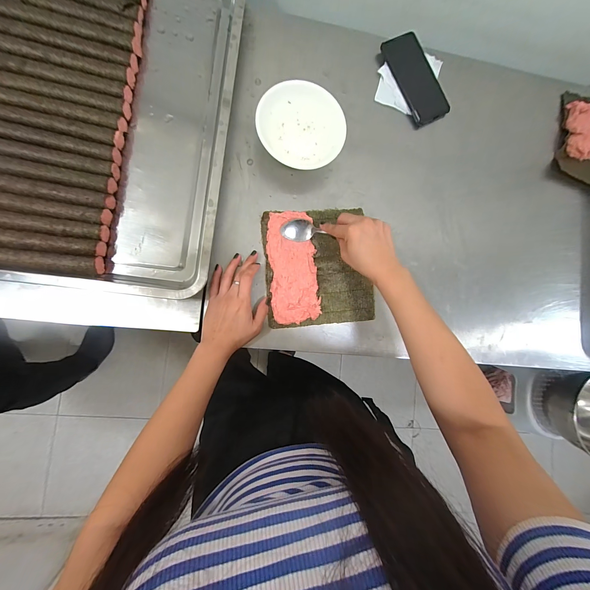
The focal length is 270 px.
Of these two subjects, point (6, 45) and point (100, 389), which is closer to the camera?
point (6, 45)

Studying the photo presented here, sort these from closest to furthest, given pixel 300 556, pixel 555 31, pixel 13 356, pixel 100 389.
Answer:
pixel 300 556, pixel 555 31, pixel 13 356, pixel 100 389

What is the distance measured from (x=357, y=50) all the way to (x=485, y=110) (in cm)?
28.3

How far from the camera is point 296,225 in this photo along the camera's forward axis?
1.420 ft

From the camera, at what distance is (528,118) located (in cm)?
54.3

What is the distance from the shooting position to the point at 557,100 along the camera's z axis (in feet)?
1.821

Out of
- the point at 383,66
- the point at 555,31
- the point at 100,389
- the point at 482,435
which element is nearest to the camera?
the point at 482,435

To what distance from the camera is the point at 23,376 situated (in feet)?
2.292

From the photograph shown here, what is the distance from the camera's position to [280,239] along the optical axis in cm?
45.2

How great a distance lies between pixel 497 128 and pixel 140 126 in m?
0.670

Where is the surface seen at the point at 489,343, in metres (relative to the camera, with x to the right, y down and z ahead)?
(0.368, 0.092, 0.503)

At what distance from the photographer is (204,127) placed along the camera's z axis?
44.9cm

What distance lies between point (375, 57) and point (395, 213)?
0.298m

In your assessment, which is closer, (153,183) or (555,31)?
(153,183)

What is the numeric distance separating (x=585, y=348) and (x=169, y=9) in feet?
3.244

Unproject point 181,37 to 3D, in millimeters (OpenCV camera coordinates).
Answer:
(-192, -434, 449)

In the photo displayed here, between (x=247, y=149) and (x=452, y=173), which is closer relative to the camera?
(x=247, y=149)

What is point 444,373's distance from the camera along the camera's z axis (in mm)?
308

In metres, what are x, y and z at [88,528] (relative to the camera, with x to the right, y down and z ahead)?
(-0.188, 0.213, 0.243)

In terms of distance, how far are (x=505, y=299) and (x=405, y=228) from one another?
0.791 feet

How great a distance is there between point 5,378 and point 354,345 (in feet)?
2.725

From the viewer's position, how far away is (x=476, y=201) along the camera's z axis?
513 mm

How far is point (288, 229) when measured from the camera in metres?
0.431
